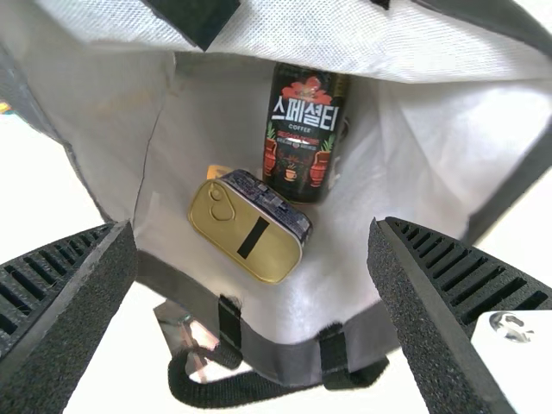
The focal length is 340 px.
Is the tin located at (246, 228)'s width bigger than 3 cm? Yes.
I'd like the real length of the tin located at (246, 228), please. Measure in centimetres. 10.1 cm.
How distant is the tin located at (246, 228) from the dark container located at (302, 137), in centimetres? 9.1 cm.
